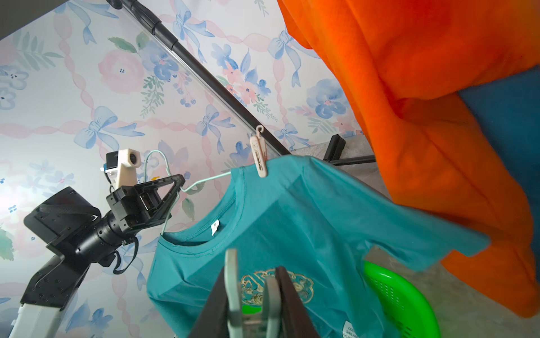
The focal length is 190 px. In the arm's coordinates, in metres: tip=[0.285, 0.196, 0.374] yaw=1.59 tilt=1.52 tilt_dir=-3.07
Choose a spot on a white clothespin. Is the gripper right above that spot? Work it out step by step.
White clothespin: pixel (257, 142)
Going straight down, the gripper lands at: (259, 277)
Gap right in the image ~ -0.015 m
Gap up in the image ~ 0.200 m
Image right, in the arm's axes = (cos(yaw), sin(yaw)) = (cos(1.59), sin(1.59)) = (-0.019, 1.000)
Image up, in the arm's axes = (-sin(yaw), cos(yaw)) = (-1.000, -0.019)
Move = gap right * image right + gap up * image up = -0.015 * (-0.019, 1.000) + 0.200 * (-1.000, -0.019) = (-0.200, -0.019) m
Target = tip + move = (0.285, 0.196) + (-0.200, -0.019) = (0.085, 0.177) m
Length of the move = sqrt((-0.200)**2 + (-0.019)**2) = 0.201 m
Lined up (within 0.02 m)? 0.201 >= 0.02, so no
